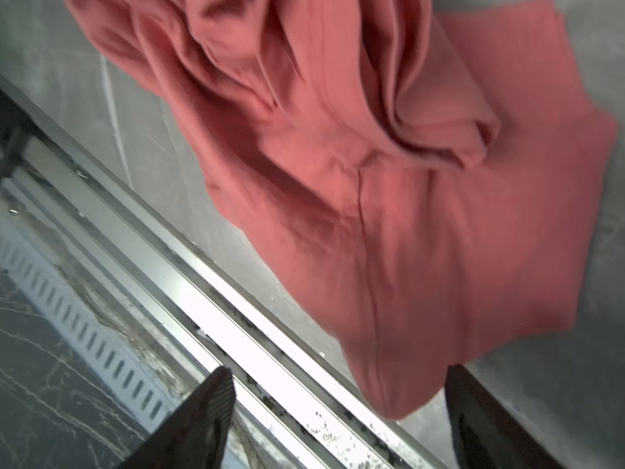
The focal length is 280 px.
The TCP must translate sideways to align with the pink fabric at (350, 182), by 9 millimeters to the right.
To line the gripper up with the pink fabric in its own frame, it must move 44 millimeters up.
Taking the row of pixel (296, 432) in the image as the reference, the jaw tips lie above it.
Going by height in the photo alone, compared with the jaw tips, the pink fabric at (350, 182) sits higher.
